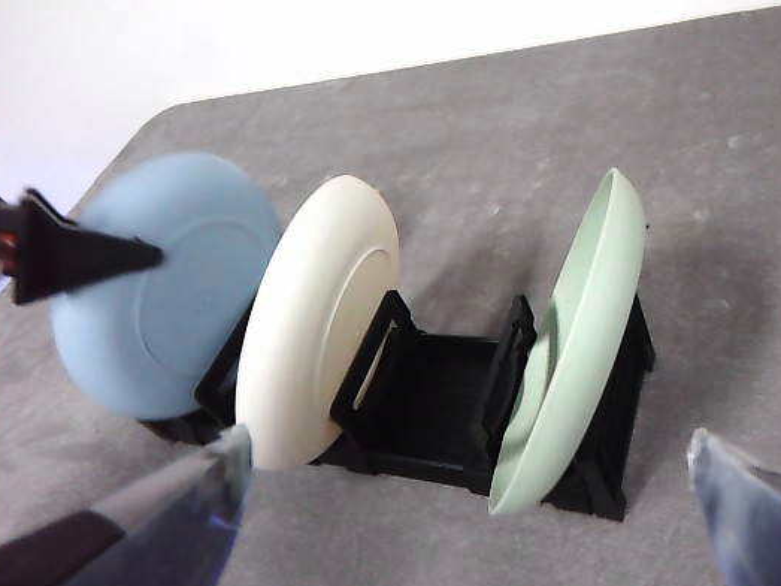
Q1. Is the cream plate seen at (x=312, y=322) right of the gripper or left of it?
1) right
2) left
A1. 2)

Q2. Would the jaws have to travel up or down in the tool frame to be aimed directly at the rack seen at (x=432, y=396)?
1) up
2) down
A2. 2)

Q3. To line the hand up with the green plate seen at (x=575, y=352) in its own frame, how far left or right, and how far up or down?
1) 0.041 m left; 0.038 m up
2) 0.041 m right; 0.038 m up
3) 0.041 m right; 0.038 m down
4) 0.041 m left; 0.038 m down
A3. 3)

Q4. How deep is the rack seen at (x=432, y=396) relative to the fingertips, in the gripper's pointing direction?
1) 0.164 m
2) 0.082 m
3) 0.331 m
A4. 3)

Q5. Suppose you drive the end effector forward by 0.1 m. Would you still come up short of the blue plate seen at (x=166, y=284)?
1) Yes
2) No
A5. 1)

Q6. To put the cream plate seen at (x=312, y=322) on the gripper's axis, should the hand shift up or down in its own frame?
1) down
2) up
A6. 1)

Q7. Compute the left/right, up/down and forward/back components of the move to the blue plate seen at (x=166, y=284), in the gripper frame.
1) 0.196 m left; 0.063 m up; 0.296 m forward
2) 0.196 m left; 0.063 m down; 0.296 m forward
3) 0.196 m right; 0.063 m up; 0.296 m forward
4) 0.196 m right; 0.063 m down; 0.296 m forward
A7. 2)

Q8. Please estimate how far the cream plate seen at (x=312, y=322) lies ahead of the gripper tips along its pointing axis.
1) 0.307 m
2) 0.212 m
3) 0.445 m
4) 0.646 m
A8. 2)

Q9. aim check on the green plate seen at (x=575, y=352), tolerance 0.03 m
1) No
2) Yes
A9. 1)

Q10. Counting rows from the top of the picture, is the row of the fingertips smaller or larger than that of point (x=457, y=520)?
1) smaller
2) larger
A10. 1)

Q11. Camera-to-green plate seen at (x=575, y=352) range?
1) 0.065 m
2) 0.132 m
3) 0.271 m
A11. 3)

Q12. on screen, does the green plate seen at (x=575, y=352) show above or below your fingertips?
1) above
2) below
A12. 1)

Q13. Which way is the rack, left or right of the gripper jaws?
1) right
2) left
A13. 2)

